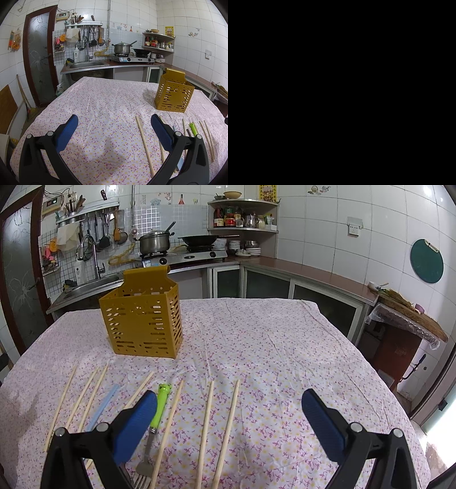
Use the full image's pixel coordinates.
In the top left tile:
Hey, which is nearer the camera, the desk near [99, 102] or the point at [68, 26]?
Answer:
The desk near [99, 102]
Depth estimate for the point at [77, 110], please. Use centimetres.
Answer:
31.1 cm
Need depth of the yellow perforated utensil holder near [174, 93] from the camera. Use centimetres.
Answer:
28.4 cm
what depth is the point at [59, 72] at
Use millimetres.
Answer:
1268 mm
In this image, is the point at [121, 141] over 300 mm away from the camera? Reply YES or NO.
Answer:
NO
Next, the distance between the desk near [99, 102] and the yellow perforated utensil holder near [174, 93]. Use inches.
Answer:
12.0 in
